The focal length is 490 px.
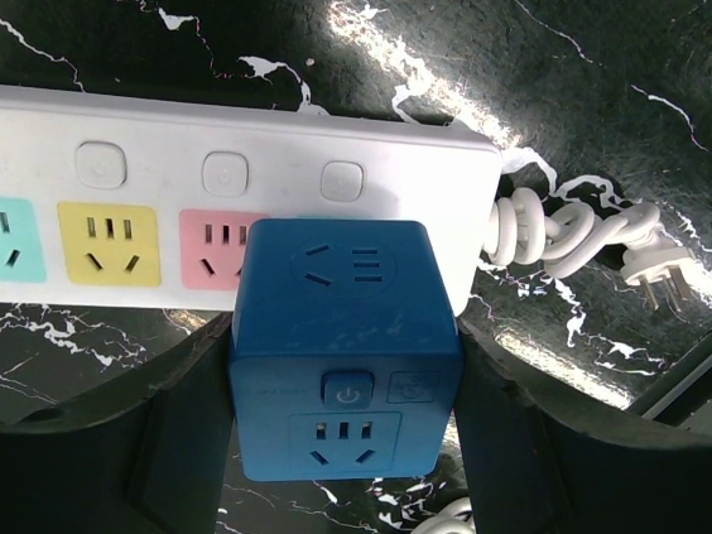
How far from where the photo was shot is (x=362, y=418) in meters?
0.131

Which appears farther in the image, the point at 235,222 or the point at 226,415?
the point at 235,222

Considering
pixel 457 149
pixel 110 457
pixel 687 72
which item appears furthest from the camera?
pixel 687 72

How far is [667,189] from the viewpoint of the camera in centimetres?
23.3

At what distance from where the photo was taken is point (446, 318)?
0.129 metres

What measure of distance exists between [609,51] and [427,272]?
0.135 m

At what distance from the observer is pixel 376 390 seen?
0.412 ft

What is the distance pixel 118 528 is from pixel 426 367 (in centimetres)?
7.5

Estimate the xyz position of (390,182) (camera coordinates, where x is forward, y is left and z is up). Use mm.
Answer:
(183, -13, 31)

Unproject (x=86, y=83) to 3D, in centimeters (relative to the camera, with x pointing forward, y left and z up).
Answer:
(18.1, 10.1, 6.9)

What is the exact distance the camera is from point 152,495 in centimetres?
7.6

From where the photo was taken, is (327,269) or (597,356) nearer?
(327,269)

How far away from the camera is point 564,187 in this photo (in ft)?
0.741

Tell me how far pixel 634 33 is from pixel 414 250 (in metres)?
0.139

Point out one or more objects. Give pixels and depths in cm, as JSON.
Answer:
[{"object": "white power strip", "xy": [201, 162], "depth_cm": 17.0}, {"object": "royal-blue plug", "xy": [346, 370], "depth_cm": 12.1}]

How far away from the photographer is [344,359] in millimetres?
119

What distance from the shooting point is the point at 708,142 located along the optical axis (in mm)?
223

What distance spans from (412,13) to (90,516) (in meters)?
0.184
